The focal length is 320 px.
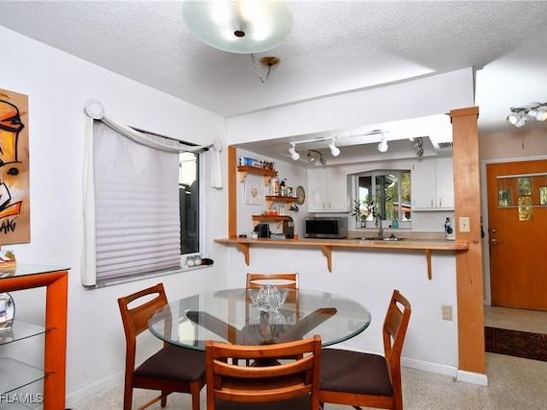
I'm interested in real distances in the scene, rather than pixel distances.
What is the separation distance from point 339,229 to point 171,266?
2800 millimetres

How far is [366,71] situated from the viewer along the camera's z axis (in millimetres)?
2553

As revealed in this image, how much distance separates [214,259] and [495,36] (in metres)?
3.09

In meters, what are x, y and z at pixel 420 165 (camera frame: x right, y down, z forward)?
(2.22, -0.59, 4.78)

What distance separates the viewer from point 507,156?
4478mm

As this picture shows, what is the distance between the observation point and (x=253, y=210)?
13.6ft

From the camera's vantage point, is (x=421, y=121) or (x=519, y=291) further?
(x=519, y=291)

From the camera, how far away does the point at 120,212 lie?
266cm

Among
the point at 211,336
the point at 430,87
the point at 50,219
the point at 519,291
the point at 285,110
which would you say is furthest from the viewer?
the point at 519,291

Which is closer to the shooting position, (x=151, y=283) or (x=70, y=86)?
(x=70, y=86)

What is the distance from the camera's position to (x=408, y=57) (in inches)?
91.5

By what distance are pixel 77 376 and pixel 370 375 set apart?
2.01m

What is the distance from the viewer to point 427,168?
15.5 ft

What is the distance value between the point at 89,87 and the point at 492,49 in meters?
2.94

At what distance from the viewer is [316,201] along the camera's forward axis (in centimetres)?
554

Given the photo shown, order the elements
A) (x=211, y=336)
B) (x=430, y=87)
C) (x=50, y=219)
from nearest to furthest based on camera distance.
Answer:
1. (x=211, y=336)
2. (x=50, y=219)
3. (x=430, y=87)

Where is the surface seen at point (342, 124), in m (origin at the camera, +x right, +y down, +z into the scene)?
(0.66, -0.76, 3.02)

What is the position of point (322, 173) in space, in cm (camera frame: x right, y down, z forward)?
(85, -55, 554)

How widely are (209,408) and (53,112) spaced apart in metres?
2.14

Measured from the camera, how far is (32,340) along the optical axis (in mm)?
2093

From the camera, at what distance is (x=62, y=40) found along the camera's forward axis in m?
2.17

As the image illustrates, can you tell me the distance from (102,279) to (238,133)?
6.69ft
